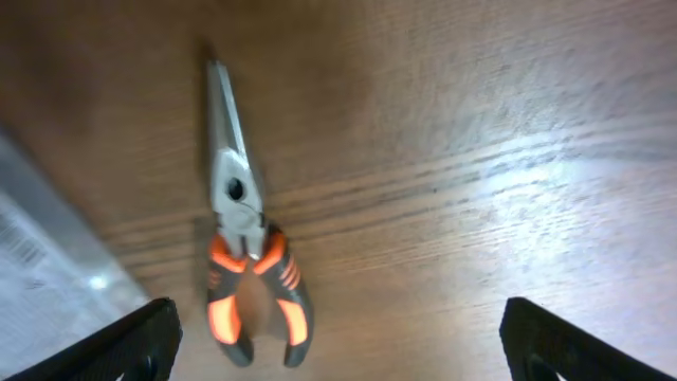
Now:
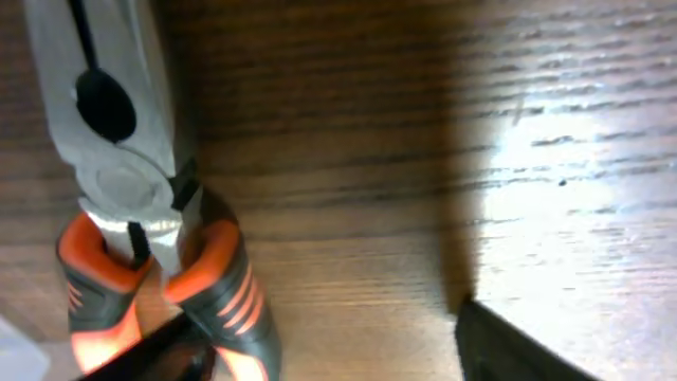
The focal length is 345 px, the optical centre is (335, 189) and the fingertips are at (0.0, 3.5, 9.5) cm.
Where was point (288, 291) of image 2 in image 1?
[313, 268]
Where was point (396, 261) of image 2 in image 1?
[370, 242]
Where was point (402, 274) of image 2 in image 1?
[374, 250]
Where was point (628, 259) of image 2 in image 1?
[486, 225]
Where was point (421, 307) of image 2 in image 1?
[389, 268]
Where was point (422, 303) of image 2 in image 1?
[389, 265]
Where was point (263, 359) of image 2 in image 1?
[302, 305]
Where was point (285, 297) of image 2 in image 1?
[312, 273]
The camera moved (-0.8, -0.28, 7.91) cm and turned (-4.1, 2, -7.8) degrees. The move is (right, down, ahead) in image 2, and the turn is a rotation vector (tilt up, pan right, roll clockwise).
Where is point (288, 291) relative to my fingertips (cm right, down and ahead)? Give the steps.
In image 1: (313, 268)
Lens distortion: small
Without the rotation = (313, 268) rotated by (4.1, -2, 7.8) degrees = (293, 238)
Shift in y = 238 − 291 = -53 px
Pixels from centre = 238 − 189 = 49 px
Depth = (focal length × move down − pixels from centre × move ahead) / shift = (345 × (-0.28) − 49 × 7.91) / (-53) = (-96.6 − 387.59) / (-53) = -484.19 / (-53) = 9.1 cm
Right of the camera = (x − centre x) × depth / focal length = (288 − 335) × 9.1 / 345 = -1.2 cm
Down from the camera = (y − centre y) × depth / focal length = (291 − 189) × 9.1 / 345 = 2.7 cm
Offset = (right, down, depth) − fingertips = (-1.2, 2.7, 9.1) − (0.0, 3.5, 9.5) = (-1.2, -0.8, -0.4) cm
Between the fingers? yes
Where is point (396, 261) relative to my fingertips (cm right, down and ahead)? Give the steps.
In image 1: (370, 242)
Lens distortion: small
Without the rotation = (370, 242) rotated by (4.1, -2, 7.8) degrees = (352, 220)
Shift in x = 352 − 396 = -44 px
Pixels from centre = 352 − 335 = 17 px
Depth = (focal length × move right − pixels from centre × move ahead) / shift = (345 × (-0.8) − 17 × 7.91) / (-44) = (-276 − 134.47) / (-44) = -410.47 / (-44) = 9.3 cm
Right of the camera = (x − centre x) × depth / focal length = (396 − 335) × 9.3 / 345 = 1.6 cm
Down from the camera = (y − centre y) × depth / focal length = (261 − 189) × 9.3 / 345 = 1.9 cm
Offset = (right, down, depth) − fingertips = (1.6, 1.9, 9.3) − (0.0, 3.5, 9.5) = (1.6, -1.6, -0.2) cm
Between the fingers? maybe
